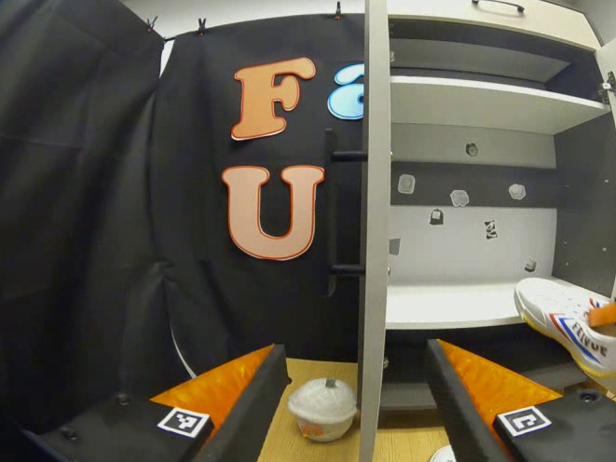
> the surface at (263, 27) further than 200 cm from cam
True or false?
false
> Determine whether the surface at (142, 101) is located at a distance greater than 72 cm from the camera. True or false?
true
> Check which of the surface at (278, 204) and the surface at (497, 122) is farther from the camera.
I'd go with the surface at (278, 204).
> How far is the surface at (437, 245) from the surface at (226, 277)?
Best guess: 70.9 cm.
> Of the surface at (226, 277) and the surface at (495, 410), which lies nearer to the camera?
The surface at (495, 410), by the look of it.
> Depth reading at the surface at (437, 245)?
I'd estimate 71.2 cm.
